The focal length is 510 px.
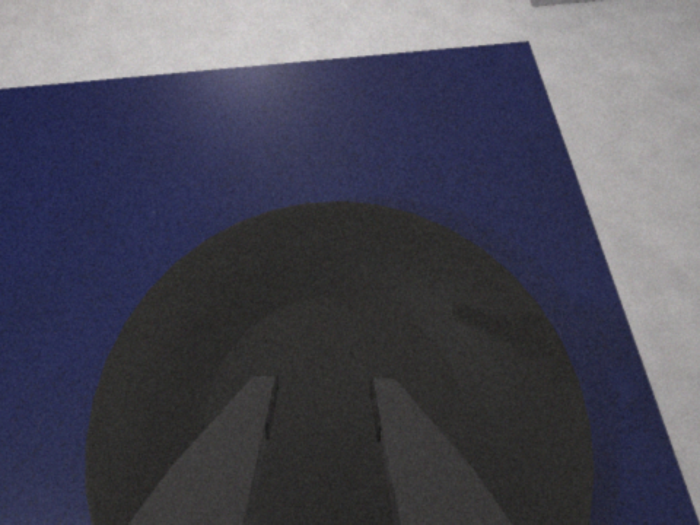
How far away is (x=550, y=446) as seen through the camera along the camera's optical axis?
234 mm

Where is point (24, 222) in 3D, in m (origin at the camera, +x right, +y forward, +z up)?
(-0.202, 0.302, 0.025)

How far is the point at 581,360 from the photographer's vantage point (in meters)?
0.270

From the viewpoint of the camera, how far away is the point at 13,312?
0.908 ft

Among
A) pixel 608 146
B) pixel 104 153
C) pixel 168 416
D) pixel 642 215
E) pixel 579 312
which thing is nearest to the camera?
pixel 168 416

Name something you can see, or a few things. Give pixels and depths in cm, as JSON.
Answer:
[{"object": "plate", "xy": [324, 346], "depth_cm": 26.7}]

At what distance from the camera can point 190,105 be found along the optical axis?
342mm

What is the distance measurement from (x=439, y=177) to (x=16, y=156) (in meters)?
0.277

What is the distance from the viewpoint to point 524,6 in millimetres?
1341

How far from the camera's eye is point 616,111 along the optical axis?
1.191 meters

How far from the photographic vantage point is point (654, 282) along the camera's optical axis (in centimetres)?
101.0

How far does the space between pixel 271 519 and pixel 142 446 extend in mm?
70

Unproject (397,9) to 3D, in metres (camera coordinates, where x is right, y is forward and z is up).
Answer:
(0.121, 1.338, 0.665)

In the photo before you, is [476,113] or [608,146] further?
[608,146]

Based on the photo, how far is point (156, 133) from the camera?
1.089 feet

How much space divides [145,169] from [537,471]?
27.9cm

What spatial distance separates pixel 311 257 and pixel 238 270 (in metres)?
0.041
